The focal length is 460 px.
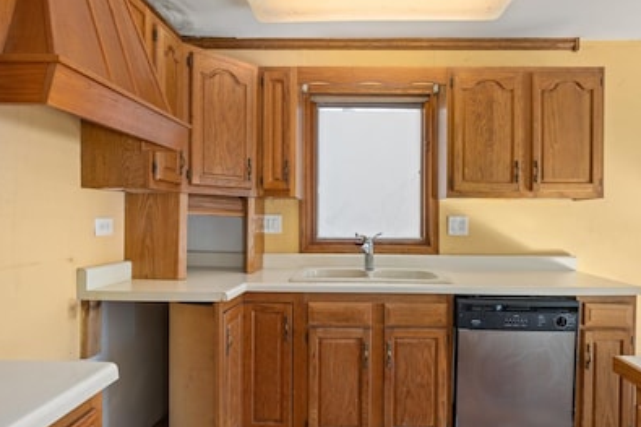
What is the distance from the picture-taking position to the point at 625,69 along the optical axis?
2.61 meters

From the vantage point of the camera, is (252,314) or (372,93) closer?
(252,314)

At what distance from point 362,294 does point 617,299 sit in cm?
122

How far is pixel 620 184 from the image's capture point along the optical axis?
2617 millimetres

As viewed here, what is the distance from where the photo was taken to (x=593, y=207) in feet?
8.63

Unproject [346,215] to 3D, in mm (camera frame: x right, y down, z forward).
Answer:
(169, 10, 2849)

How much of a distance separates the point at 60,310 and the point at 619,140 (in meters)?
2.97

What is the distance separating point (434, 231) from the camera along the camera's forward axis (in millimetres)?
2726

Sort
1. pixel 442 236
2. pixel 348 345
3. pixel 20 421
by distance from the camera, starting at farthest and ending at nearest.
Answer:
1. pixel 442 236
2. pixel 348 345
3. pixel 20 421

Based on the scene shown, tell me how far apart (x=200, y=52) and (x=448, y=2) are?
47.4 inches

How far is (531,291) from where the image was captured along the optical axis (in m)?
2.10

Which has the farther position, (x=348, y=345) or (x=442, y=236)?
(x=442, y=236)

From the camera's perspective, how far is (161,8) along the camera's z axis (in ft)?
7.94

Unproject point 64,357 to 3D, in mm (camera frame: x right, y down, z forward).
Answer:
(-990, 563, 1895)

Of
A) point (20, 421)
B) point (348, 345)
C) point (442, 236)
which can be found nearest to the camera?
point (20, 421)

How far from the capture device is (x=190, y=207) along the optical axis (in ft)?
8.13

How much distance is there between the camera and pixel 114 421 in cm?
223

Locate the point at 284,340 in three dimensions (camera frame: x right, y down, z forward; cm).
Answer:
(-16, 61, 226)

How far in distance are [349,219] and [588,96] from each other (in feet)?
4.84

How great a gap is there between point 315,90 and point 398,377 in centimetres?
165

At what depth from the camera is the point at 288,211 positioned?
283 cm

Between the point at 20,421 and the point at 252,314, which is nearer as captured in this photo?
the point at 20,421

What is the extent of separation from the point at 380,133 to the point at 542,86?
0.94 meters
